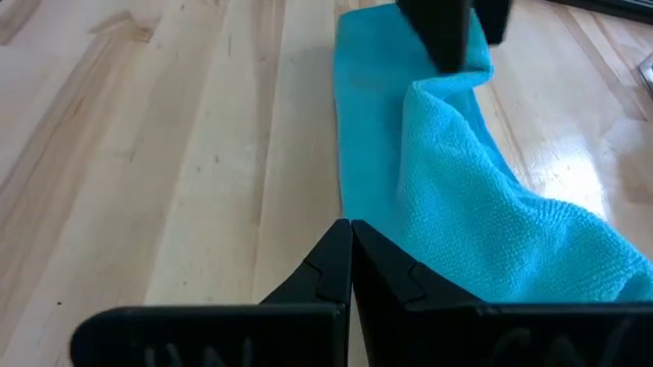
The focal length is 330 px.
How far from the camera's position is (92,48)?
0.707ft

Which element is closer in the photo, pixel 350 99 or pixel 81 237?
pixel 81 237

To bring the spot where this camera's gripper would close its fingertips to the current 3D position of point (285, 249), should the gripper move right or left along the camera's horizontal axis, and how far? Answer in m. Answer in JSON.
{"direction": "left", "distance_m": 0.031}

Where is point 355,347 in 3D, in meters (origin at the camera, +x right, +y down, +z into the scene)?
(0.014, 0.077, 0.153)

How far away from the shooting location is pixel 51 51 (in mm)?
207

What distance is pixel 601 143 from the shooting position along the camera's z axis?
10.98 inches

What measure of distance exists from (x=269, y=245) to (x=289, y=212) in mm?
22

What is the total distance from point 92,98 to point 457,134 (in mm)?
206

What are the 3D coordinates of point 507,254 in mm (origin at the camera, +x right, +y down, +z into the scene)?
(74, 30, 134)

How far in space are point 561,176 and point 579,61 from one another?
186mm

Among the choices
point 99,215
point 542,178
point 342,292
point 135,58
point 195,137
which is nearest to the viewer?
point 342,292

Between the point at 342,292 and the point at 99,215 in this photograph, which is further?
the point at 99,215

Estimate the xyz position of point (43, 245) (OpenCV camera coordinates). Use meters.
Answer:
(-0.127, 0.029, 0.148)

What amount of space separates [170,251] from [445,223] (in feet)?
0.419

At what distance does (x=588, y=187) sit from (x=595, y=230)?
0.134 meters

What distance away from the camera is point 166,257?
0.156 meters

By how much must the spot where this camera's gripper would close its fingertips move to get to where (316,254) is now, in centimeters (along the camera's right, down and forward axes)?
(-1.3, -0.1, -3.0)

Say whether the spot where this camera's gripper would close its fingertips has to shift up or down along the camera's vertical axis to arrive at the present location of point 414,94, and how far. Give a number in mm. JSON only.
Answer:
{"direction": "up", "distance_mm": 62}

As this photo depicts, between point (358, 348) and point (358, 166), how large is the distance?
93 mm

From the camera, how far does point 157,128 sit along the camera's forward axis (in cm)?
19.3

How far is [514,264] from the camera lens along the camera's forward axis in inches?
5.21

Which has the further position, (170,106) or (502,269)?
(170,106)

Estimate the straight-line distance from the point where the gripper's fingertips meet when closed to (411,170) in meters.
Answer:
0.059

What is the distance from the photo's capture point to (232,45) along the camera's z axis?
0.807 ft

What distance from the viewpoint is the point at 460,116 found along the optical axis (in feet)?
0.539

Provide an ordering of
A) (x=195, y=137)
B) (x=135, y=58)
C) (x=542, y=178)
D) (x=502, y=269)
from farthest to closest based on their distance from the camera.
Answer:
(x=542, y=178) > (x=135, y=58) > (x=195, y=137) > (x=502, y=269)

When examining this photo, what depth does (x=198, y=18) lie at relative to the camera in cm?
25.4
